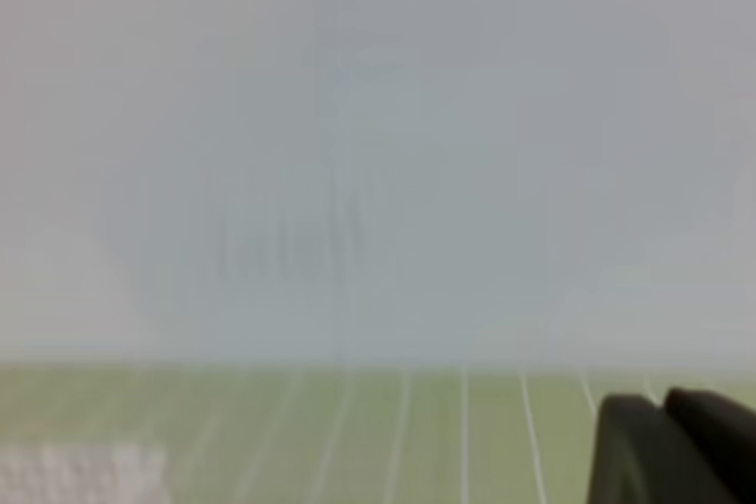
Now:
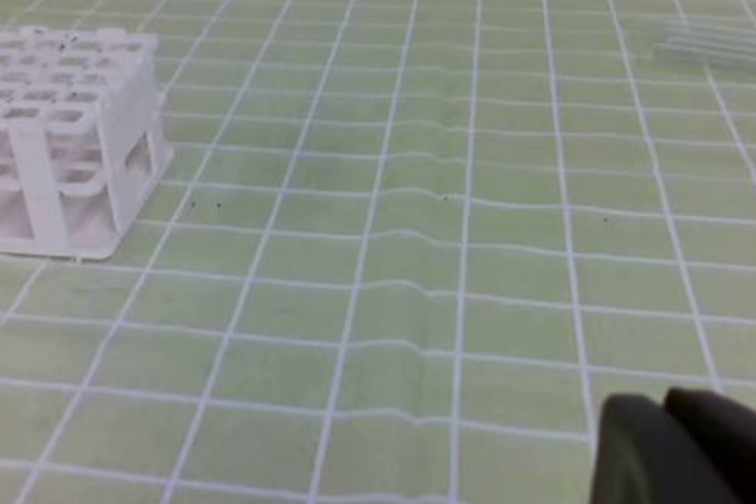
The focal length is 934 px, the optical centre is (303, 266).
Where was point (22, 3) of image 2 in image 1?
[41, 407]
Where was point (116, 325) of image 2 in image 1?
out of view
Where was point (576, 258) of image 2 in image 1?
out of view
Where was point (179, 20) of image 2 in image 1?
[186, 419]
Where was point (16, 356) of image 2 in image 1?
out of view
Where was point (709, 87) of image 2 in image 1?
hidden
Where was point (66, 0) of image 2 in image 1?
[83, 403]
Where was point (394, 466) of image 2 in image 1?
out of view
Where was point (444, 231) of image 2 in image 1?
out of view
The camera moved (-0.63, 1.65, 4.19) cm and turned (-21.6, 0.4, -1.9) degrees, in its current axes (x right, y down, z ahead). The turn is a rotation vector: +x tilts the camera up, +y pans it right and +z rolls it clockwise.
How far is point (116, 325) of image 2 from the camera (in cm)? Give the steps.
Same point in image 1: out of view, so can't triangulate
Depth: about 38.6 cm
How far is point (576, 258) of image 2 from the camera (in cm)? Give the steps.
Same point in image 1: out of view, so can't triangulate
Depth: about 41.8 cm
